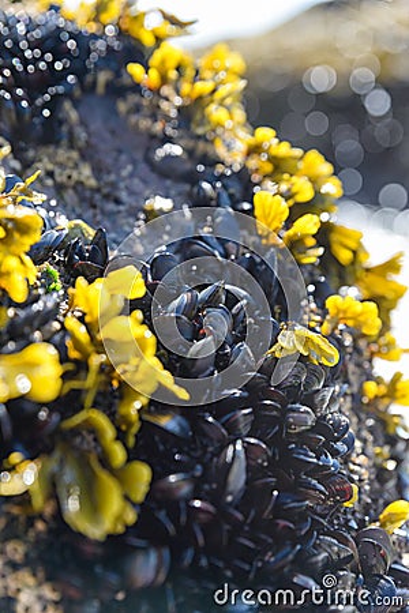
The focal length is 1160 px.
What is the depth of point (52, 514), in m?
0.71
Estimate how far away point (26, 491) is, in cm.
70.7
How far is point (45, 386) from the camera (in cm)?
69.2
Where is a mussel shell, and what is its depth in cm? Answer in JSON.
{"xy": [231, 473], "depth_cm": 74.8}
